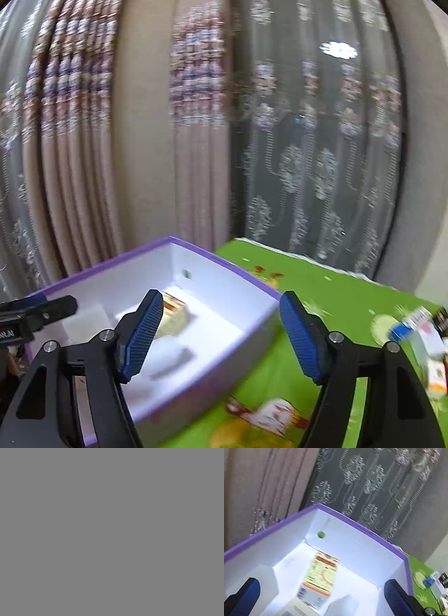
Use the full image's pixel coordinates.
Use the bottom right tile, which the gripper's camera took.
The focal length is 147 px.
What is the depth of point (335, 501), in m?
1.008
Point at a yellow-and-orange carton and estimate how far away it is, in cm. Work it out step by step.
Location: (321, 577)
Edge pixels: (305, 575), (332, 587)
Apparent size = √((332 - 305)² + (587 - 575)²) = 30 px
Real size ≈ 5.0 cm
Distance from the camera = focal length · real size / apparent size = 147 · 5.0 / 30 = 24.5 cm
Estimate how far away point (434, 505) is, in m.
0.677
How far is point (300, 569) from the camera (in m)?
0.312
